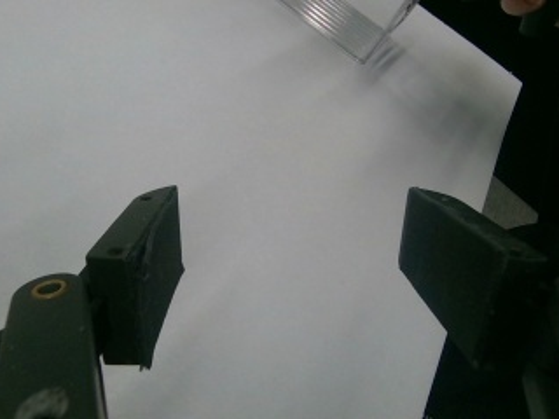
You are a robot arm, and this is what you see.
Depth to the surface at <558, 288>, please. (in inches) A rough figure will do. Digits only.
3
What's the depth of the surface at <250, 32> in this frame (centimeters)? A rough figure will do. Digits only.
32
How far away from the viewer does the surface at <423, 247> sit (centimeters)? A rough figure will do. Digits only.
10
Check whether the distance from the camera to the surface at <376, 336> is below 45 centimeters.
Yep.
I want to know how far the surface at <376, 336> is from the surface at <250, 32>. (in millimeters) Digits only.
254
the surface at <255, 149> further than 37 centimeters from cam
Nope.
